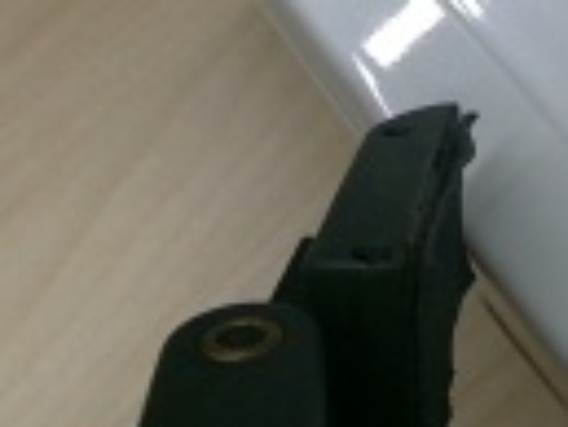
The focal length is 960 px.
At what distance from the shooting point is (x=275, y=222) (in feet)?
0.83

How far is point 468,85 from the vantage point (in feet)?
0.42

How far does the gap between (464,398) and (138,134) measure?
11.2cm

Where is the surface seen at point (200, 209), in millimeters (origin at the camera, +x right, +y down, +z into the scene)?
(-20, -1, 261)

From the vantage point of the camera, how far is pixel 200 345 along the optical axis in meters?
0.07

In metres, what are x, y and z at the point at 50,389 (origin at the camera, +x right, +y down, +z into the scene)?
(-0.053, 0.042, 0.254)

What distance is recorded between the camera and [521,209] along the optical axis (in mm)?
113

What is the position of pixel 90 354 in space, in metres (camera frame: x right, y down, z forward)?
(-0.045, 0.034, 0.256)

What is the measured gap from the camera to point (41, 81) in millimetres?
284

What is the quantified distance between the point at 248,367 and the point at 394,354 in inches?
0.50

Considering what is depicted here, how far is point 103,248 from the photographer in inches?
10.38

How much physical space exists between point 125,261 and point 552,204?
16.4 cm

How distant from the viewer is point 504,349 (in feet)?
0.75

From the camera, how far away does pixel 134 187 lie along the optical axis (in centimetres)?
26.7

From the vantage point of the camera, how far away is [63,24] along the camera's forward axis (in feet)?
0.95
